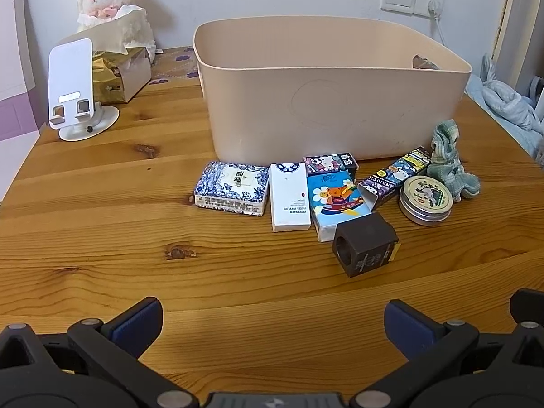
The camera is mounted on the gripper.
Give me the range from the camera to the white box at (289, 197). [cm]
28.5
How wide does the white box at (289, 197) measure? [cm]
3.1
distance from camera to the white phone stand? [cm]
34.9
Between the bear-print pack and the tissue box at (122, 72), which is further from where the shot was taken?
tissue box
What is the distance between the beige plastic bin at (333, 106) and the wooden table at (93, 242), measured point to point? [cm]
25.1
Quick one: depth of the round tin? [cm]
29.2
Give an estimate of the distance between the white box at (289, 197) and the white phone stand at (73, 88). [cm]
31.3
